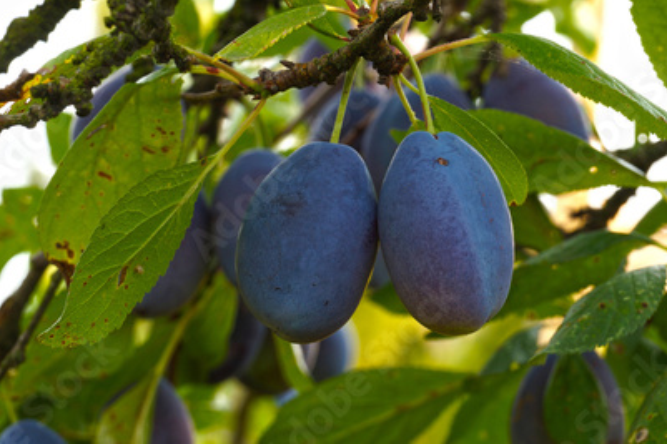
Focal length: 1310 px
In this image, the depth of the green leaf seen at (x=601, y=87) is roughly 295 mm.
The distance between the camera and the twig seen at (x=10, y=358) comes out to 385 mm.
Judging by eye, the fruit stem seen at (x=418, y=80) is 312 mm from the camera.
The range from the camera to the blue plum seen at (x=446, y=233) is 288 mm.
